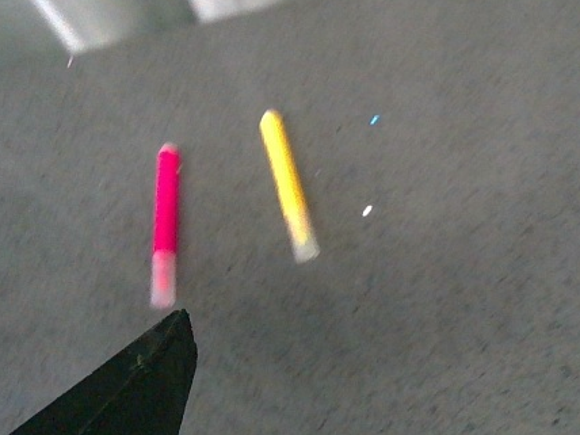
Is the pink pen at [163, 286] on the gripper's right or left side? Left
By how much should the gripper move forward to bring its tips level with the pink pen? 212 millimeters
